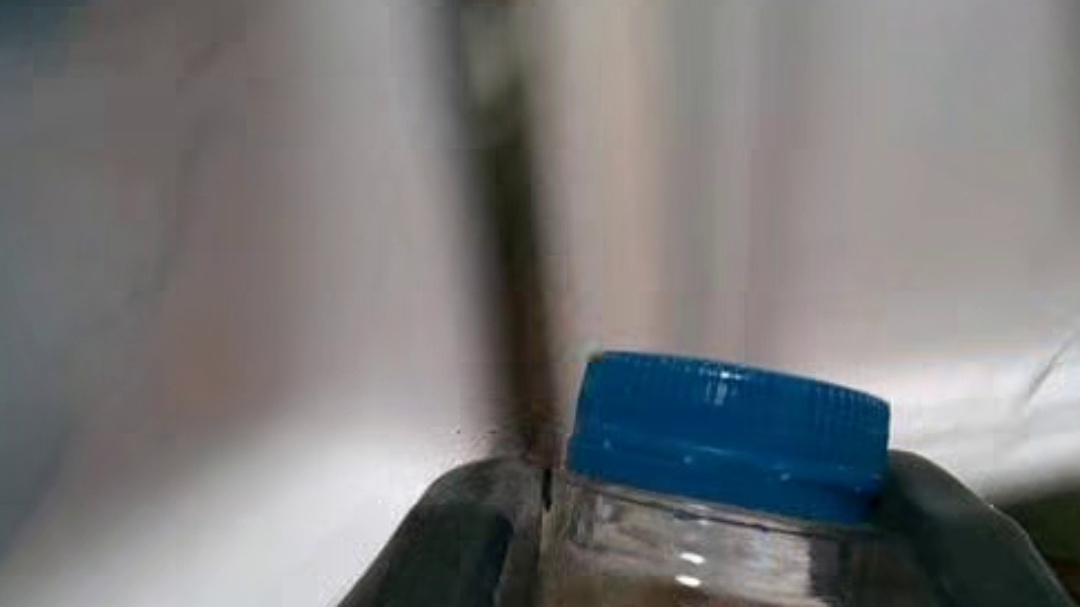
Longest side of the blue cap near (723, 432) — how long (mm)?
31 mm.
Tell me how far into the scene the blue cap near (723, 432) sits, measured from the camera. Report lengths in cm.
8.4 cm.
